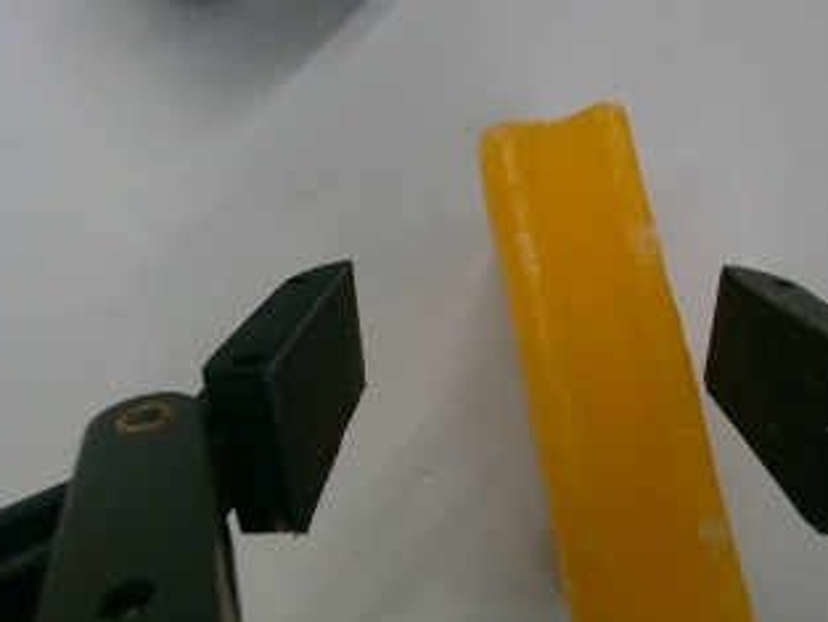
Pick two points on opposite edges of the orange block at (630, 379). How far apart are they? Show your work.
Actual span ~ 3.0 cm
Edges: (530, 402), (692, 365)
Apparent span = sqrt((692 - 530)**2 + (402 - 365)**2) = 166 px
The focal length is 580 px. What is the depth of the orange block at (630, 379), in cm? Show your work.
Distance = focal length * actual span / apparent span = 580 * 3.0 / 166 = 10.5 cm
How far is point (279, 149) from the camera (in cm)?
18.4
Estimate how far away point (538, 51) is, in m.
0.19
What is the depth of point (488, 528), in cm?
16.0
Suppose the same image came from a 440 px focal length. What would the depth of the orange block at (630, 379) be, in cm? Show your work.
Distance = focal length * actual span / apparent span = 440 * 3.0 / 166 = 8.0 cm
